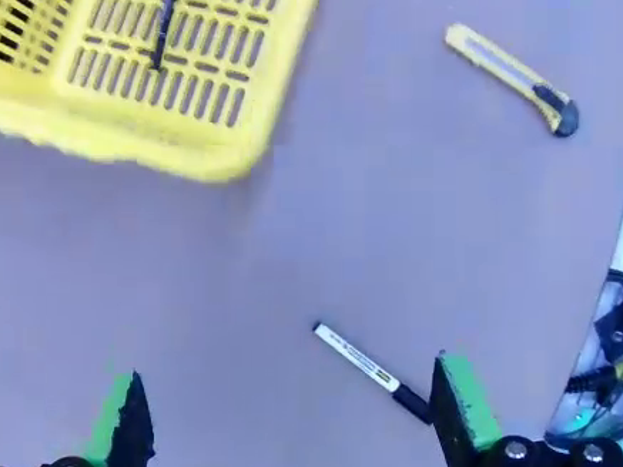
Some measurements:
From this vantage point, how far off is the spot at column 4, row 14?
314 mm
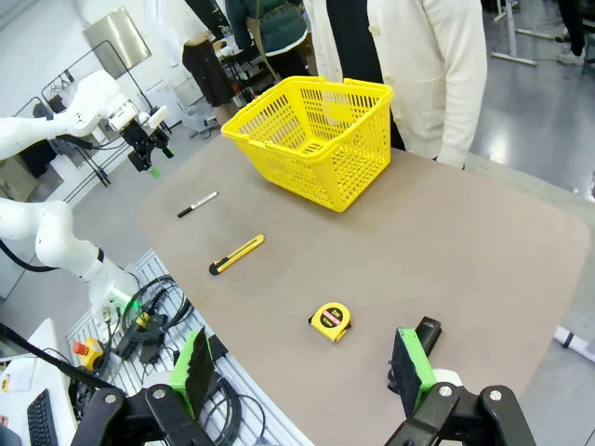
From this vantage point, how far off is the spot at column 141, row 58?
3674 mm
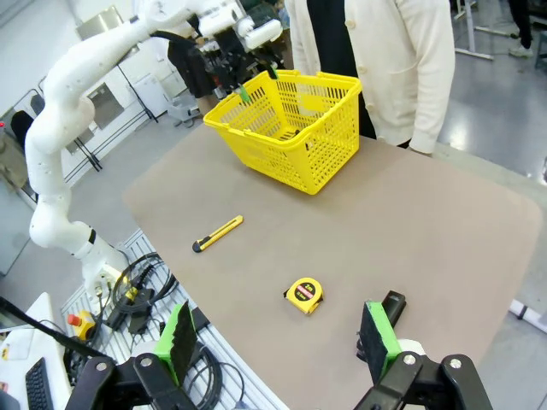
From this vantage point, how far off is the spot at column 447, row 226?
531 mm
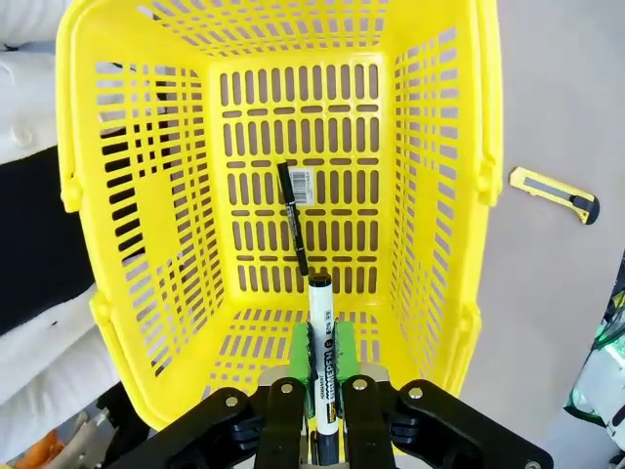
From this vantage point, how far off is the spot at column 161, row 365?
281 mm
